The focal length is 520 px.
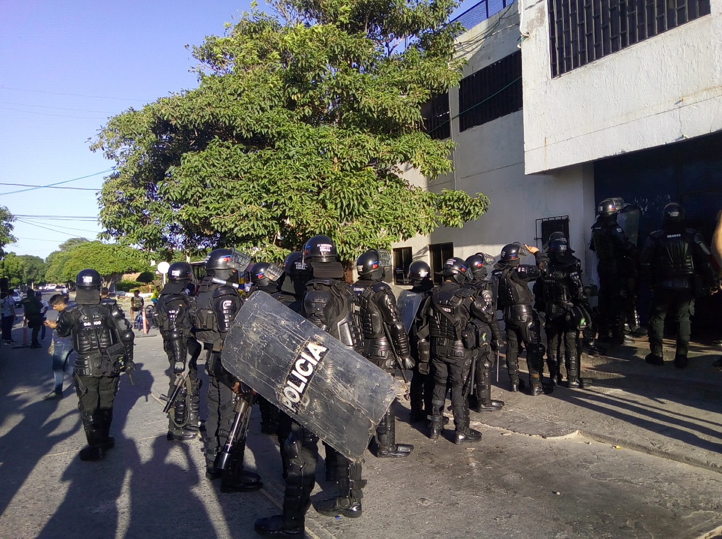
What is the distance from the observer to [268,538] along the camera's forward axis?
3463 mm

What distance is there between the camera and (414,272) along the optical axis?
6168 mm

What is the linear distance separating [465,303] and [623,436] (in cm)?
194

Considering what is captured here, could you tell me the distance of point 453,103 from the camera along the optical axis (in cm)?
1262

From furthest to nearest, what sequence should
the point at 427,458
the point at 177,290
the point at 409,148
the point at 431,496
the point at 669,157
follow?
the point at 409,148
the point at 669,157
the point at 177,290
the point at 427,458
the point at 431,496

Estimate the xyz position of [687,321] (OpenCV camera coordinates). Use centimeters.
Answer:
(408, 66, 655)

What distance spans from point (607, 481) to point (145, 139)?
35.3 ft

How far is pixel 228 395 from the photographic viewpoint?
14.8 ft

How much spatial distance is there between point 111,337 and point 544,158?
284 inches

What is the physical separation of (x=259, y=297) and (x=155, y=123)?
30.4 ft

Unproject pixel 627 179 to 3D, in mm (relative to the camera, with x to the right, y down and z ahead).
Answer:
(4309, -1459, 8469)

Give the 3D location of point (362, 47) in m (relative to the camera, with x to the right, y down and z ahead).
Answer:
(0.03, -4.35, 10.26)

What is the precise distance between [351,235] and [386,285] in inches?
180

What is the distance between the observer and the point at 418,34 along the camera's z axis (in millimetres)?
11766

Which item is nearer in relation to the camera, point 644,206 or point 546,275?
point 546,275

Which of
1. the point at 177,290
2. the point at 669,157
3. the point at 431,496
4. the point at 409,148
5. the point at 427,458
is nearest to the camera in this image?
the point at 431,496

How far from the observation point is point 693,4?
265 inches

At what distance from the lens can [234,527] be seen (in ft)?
12.0

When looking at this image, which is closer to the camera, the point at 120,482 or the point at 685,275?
the point at 120,482

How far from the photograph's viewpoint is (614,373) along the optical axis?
23.5ft

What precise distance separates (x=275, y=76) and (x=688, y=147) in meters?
7.45

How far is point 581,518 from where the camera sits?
11.6ft

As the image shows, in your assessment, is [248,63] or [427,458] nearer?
[427,458]
